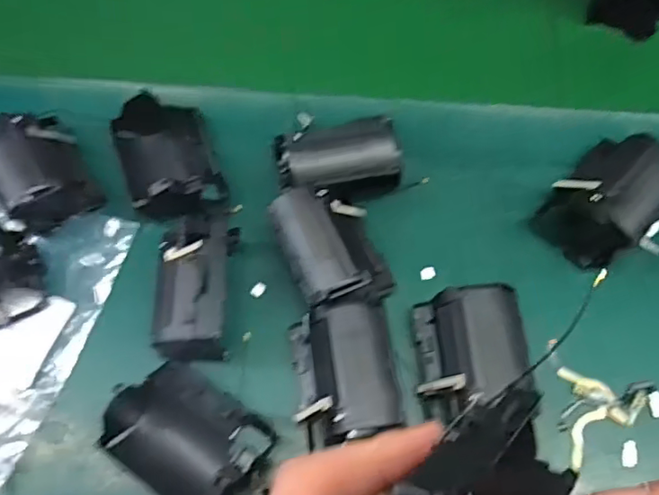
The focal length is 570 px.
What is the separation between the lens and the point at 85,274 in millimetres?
332

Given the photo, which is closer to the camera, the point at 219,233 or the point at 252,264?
the point at 219,233

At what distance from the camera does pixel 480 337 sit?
0.271 m

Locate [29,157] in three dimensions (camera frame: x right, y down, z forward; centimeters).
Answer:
(-16.8, -5.1, 32.1)

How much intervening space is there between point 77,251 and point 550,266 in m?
0.274

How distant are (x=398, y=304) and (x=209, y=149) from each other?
15.1 cm

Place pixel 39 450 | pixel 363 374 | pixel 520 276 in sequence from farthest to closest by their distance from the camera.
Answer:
1. pixel 520 276
2. pixel 39 450
3. pixel 363 374

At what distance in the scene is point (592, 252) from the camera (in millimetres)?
311

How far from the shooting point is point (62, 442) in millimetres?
295

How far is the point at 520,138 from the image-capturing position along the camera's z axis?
35.3 cm

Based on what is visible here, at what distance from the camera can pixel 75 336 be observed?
31.7 centimetres

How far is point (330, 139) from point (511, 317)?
13.3 cm

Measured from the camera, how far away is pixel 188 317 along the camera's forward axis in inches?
10.86

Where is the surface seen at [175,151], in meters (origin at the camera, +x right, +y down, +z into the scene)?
(-0.096, -0.060, 0.358)

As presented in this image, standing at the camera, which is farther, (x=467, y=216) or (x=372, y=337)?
(x=467, y=216)

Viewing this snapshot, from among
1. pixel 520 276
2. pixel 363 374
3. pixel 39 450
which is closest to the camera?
pixel 363 374

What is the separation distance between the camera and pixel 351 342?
272 millimetres

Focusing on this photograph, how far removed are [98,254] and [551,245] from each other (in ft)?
0.859

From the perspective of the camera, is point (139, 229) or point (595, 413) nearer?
point (595, 413)

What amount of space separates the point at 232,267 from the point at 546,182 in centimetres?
19.2

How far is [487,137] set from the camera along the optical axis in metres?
0.353

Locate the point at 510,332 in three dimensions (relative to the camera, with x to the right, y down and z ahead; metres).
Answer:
(0.087, 0.041, 0.276)

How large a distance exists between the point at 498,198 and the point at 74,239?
0.832ft
